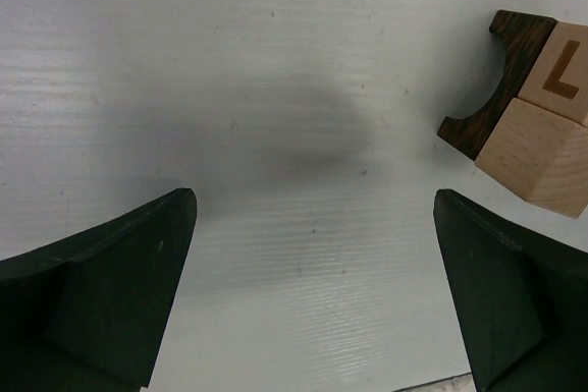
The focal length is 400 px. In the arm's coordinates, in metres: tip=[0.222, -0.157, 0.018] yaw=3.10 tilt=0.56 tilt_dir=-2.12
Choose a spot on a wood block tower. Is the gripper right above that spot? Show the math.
Wood block tower: pixel (576, 81)
Going straight down, the gripper lands at: (296, 188)
Offset right in the picture ≈ 0.083 m
Offset up in the picture ≈ 0.051 m
Picture right, in the arm's axes = (cos(yaw), sin(yaw)) = (cos(3.10), sin(3.10)) = (-0.999, 0.042)
Picture up, in the arm's axes = (-sin(yaw), cos(yaw)) = (-0.042, -0.999)
Move = offset right * picture right + offset up * picture up = 0.083 * (-0.999, 0.042) + 0.051 * (-0.042, -0.999) = (-0.085, -0.047) m
New position = tip + move = (0.222, -0.157) + (-0.085, -0.047) = (0.137, -0.204) m
Length of the move = sqrt((-0.085)^2 + (-0.047)^2) = 0.097 m
Lined up (within 0.02 m)? 0.097 >= 0.02, so no
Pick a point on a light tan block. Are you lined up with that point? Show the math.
Light tan block: pixel (553, 162)
Going straight down, the gripper lands at: (296, 188)
Offset right in the picture ≈ 0.074 m
Offset up in the picture ≈ 0.027 m
Picture right, in the arm's axes = (cos(yaw), sin(yaw)) = (cos(3.10), sin(3.10)) = (-0.999, 0.042)
Picture up, in the arm's axes = (-sin(yaw), cos(yaw)) = (-0.042, -0.999)
Move = offset right * picture right + offset up * picture up = 0.074 * (-0.999, 0.042) + 0.027 * (-0.042, -0.999) = (-0.075, -0.024) m
New position = tip + move = (0.222, -0.157) + (-0.075, -0.024) = (0.147, -0.181) m
Length of the move = sqrt((-0.075)^2 + (-0.024)^2) = 0.079 m
Lined up (within 0.02 m)? 0.079 >= 0.02, so no
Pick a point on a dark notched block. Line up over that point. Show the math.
Dark notched block: pixel (524, 33)
Going straight down, the gripper lands at: (296, 188)
Offset right in the picture ≈ 0.086 m
Offset up in the picture ≈ 0.065 m
Picture right, in the arm's axes = (cos(yaw), sin(yaw)) = (cos(3.10), sin(3.10)) = (-0.999, 0.042)
Picture up, in the arm's axes = (-sin(yaw), cos(yaw)) = (-0.042, -0.999)
Move = offset right * picture right + offset up * picture up = 0.086 * (-0.999, 0.042) + 0.065 * (-0.042, -0.999) = (-0.089, -0.061) m
New position = tip + move = (0.222, -0.157) + (-0.089, -0.061) = (0.133, -0.218) m
Length of the move = sqrt((-0.089)^2 + (-0.061)^2) = 0.108 m
Lined up to begin with (within 0.02 m)? 0.108 >= 0.02, so no
